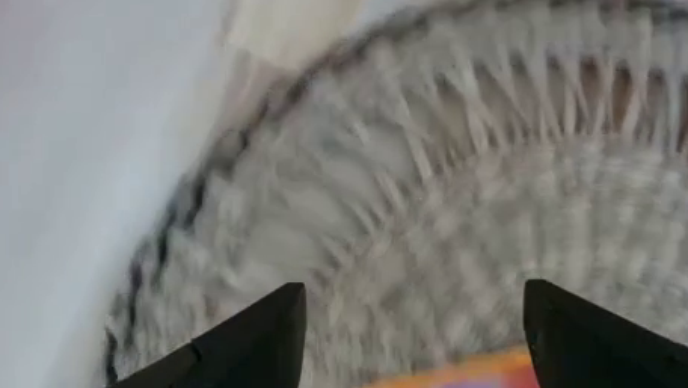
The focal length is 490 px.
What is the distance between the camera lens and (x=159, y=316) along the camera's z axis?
0.541 ft

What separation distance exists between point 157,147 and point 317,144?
0.181ft

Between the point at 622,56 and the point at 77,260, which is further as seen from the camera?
the point at 622,56

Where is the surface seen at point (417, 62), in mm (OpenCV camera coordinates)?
(28, -49, 185)

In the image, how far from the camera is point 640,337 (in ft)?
0.240

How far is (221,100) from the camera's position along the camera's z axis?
179 mm

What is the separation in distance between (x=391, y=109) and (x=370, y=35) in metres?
0.030

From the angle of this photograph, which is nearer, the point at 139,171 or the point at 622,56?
the point at 139,171

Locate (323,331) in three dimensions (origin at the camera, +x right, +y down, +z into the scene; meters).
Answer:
(-0.007, 0.048, 0.170)

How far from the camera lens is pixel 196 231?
0.170 metres

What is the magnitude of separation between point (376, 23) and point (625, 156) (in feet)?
0.373

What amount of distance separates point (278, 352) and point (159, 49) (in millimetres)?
134

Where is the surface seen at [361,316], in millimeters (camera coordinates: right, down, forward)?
(6, 44, 173)

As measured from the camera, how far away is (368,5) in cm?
19.1

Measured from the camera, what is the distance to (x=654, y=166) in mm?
195

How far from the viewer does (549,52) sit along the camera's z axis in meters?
0.194

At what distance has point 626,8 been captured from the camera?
20.2cm

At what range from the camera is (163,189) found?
0.173m

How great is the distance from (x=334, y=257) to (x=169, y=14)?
0.104 meters

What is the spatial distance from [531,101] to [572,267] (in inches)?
2.64
